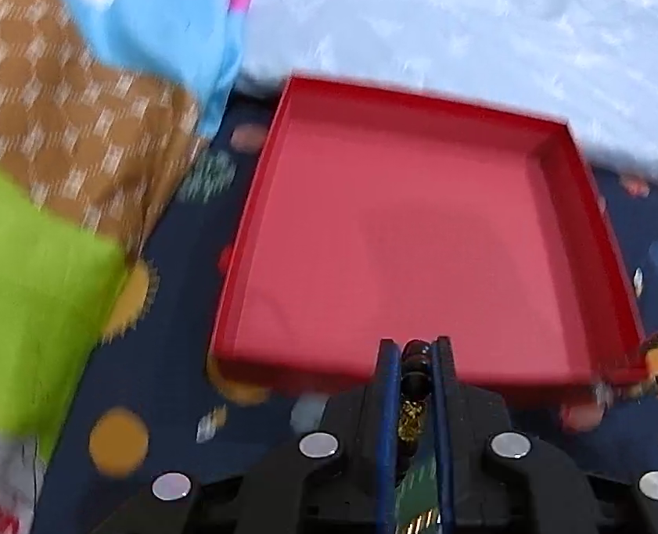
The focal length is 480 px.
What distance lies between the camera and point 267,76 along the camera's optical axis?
0.39 meters

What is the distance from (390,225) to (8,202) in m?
0.26

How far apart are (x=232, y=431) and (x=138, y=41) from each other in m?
0.29

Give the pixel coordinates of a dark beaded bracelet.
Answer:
(415, 385)

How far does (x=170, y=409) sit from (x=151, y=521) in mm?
209

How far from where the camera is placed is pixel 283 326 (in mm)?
289

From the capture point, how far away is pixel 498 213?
0.36 metres

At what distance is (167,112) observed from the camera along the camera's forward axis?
329mm

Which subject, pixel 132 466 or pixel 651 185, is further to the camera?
pixel 651 185

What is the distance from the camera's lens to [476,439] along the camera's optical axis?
0.262ft

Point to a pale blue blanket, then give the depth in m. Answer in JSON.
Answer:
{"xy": [493, 9], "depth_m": 0.510}

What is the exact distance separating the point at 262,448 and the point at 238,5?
14.91 inches

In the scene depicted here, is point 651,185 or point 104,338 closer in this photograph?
point 104,338

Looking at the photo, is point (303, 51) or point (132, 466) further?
point (303, 51)

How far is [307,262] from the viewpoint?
31.8cm

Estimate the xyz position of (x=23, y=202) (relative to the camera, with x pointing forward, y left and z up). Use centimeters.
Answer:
(23.6, 17.9, 3.2)

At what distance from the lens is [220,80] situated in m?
0.37

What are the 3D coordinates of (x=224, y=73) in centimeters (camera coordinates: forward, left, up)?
(37.3, 9.2, 15.8)

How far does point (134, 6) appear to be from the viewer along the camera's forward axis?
0.33 metres

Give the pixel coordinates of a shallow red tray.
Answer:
(250, 267)
